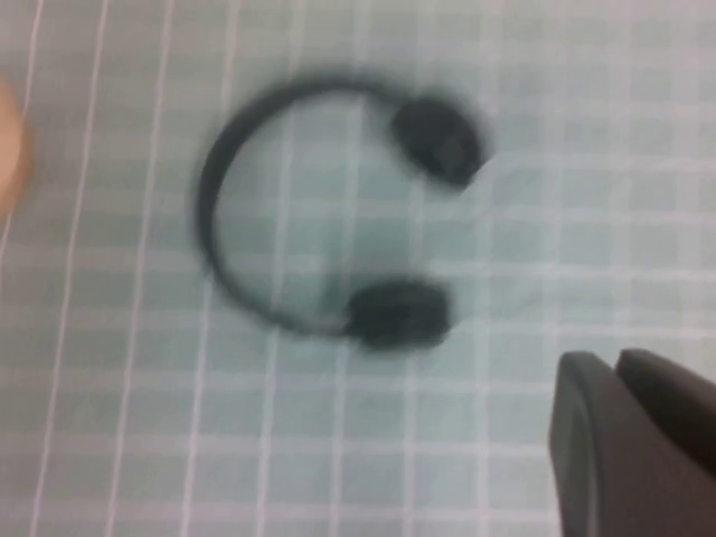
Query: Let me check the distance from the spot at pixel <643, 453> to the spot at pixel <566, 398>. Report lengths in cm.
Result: 3.2 cm
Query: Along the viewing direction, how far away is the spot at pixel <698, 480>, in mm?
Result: 75 mm
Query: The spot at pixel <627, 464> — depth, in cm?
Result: 7.8 cm
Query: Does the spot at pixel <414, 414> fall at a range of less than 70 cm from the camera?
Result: yep
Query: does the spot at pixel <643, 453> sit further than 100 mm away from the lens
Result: nope
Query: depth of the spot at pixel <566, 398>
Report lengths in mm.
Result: 113 mm
